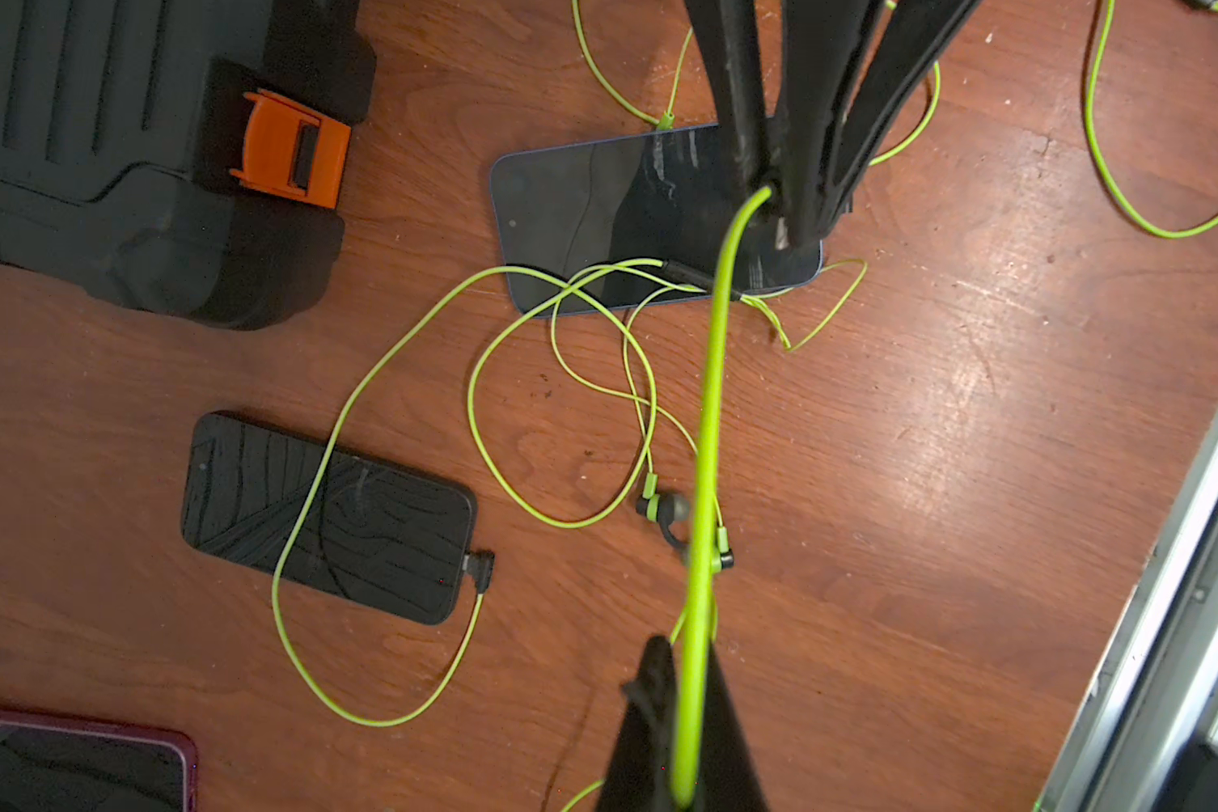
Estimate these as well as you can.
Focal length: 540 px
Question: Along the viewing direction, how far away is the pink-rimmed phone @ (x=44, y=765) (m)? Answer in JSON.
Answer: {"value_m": 0.306}

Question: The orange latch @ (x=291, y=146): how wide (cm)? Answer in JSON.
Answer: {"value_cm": 4.1}

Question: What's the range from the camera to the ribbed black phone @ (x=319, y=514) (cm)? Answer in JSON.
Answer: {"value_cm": 28.4}

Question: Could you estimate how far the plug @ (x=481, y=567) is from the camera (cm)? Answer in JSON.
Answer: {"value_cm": 27.9}

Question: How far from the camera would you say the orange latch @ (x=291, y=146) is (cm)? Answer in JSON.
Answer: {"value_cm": 21.9}

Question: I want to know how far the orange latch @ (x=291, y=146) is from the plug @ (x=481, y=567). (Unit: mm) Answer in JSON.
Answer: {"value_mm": 200}

